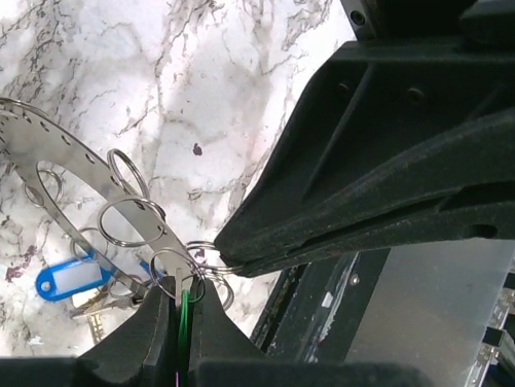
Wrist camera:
**I'd like the real length of the blue-tagged key, please. [cm] Roughly is fine.**
about 4 centimetres

**Estimate the blue-tagged key's real width, not how big it looks in the image. [cm] Roughly is fine.**
about 2 centimetres

